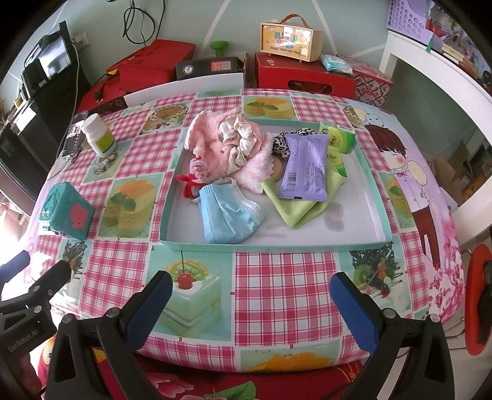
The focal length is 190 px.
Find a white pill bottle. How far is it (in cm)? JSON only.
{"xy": [100, 135], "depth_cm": 28.5}
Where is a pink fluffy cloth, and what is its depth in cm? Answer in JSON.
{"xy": [212, 135], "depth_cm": 26.7}
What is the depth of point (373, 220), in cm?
23.4
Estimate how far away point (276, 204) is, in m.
0.229
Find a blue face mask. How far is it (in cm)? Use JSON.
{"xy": [228, 215], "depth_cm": 22.3}
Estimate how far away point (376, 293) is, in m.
0.189
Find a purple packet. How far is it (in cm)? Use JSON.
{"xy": [304, 166], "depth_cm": 23.2}
